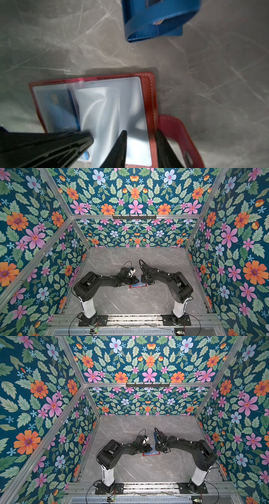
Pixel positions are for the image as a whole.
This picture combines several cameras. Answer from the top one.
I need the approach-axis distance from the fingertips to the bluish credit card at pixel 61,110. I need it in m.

~0.029 meters.

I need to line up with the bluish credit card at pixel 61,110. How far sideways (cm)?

Left 9.9 centimeters.

